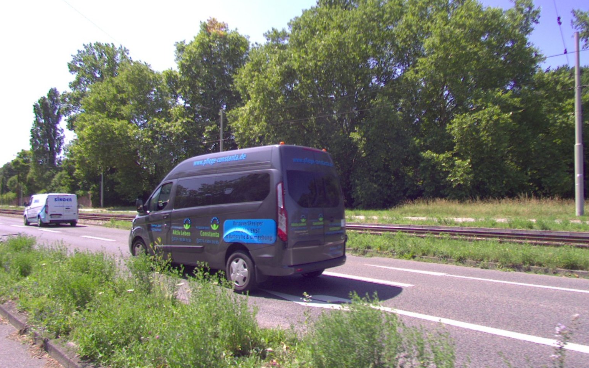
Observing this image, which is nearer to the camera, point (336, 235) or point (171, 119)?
point (336, 235)

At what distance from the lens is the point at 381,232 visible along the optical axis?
5.54 metres

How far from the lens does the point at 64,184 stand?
62709mm

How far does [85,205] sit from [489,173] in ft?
102

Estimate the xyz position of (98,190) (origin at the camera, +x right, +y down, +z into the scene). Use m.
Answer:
(-29.45, 1.00, 57.86)

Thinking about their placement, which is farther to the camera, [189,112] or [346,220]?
[189,112]

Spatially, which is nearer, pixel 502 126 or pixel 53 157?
pixel 502 126

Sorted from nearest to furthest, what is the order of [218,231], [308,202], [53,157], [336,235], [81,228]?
[336,235] → [308,202] → [218,231] → [81,228] → [53,157]

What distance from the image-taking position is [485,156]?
36.5 meters

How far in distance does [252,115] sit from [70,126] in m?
35.5

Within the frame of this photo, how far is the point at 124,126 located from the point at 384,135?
32028 mm

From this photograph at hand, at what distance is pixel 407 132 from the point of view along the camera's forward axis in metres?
35.6

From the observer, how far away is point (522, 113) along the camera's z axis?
3632 cm

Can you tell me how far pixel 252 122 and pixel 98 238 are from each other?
2256 centimetres

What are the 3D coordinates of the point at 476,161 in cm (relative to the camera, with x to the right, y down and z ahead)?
(1528, -182, 3194)

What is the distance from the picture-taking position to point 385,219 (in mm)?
5595

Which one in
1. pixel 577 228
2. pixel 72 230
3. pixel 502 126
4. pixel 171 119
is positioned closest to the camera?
pixel 577 228

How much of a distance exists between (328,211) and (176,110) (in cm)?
4742

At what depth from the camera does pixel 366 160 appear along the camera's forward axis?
5.59 m

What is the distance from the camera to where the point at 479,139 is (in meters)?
32.2

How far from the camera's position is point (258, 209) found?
5.83 metres

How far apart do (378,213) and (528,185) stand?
34731 millimetres

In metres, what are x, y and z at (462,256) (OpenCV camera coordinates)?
(4.18, 1.76, 9.48)
